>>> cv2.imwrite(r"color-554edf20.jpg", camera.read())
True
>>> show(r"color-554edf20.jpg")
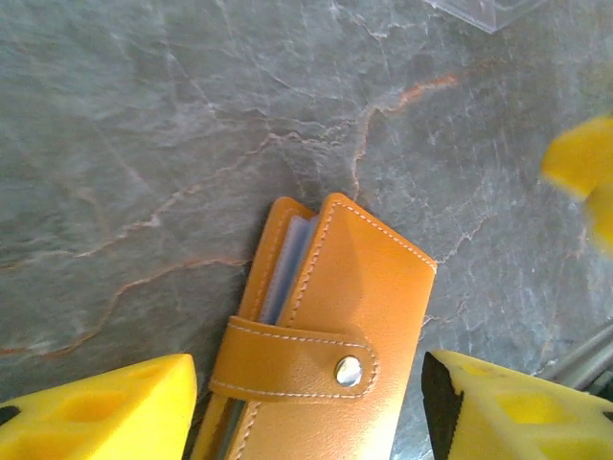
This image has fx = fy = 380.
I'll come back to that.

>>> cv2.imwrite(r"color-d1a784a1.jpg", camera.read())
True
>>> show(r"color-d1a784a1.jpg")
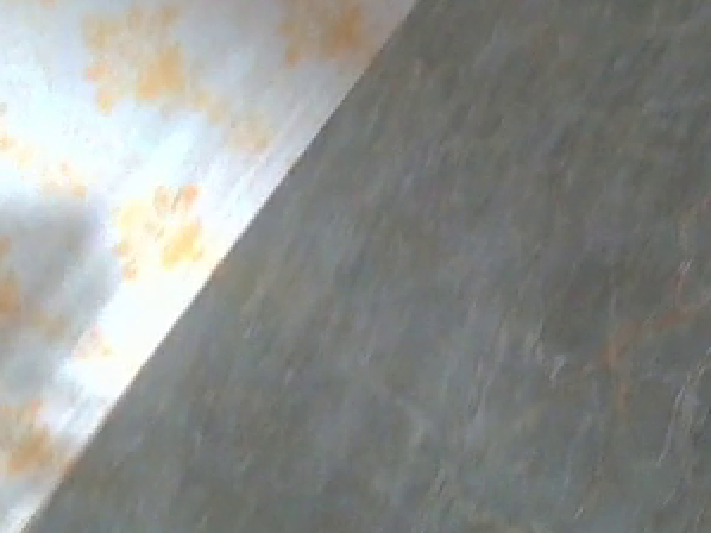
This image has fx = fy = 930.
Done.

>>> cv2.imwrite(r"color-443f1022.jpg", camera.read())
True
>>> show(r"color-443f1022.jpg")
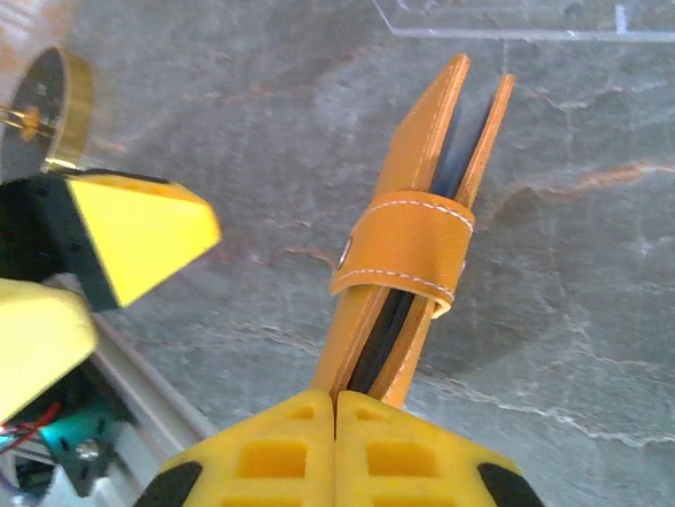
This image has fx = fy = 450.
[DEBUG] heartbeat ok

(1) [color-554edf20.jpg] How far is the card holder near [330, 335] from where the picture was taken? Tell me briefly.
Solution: The depth is 116 mm.
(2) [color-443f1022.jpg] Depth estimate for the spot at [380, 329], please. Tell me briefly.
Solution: 96 mm or so.
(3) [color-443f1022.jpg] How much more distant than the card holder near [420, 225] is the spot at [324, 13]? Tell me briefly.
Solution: It's 148 mm farther away.
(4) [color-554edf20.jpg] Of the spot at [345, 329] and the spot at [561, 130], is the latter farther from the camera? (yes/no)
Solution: Yes.
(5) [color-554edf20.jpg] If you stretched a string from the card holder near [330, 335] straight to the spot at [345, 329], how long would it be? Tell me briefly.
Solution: I get 9 mm.
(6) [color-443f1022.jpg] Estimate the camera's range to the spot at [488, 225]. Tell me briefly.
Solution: The spot at [488, 225] sits about 174 mm away.
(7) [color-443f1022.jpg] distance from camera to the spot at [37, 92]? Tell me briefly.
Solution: Approximately 429 mm.
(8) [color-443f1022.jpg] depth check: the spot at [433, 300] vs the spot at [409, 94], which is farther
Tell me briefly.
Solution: I think the spot at [409, 94].
